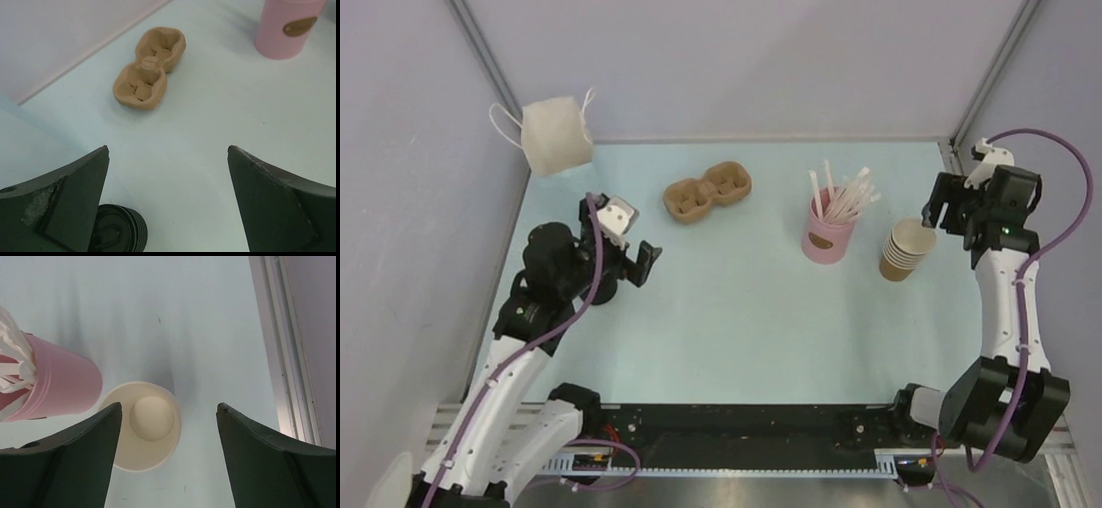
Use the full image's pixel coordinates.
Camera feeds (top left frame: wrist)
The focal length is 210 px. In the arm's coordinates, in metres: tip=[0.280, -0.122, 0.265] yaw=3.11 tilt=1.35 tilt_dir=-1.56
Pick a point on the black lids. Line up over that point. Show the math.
Black lids: at (118, 237)
Where the gripper would land: (198, 198)
Gap right in the image: about -0.115 m
Gap up in the image: about -0.061 m
Image right, in the arm's axes = (cos(yaw), sin(yaw)) = (cos(3.11), sin(3.11)) = (-1.000, 0.032)
Image up, in the arm's axes = (-sin(yaw), cos(yaw)) = (-0.032, -1.000)
Move = gap right * image right + gap up * image up = -0.115 * (-1.000, 0.032) + (-0.061) * (-0.032, -1.000) = (0.117, 0.057) m
Goal = tip + move = (0.280, -0.122) + (0.117, 0.057) = (0.397, -0.065) m
Length of the move = sqrt(0.117^2 + 0.057^2) = 0.130 m
Lined up before the move (within 0.02 m)? 0.130 >= 0.02, so no
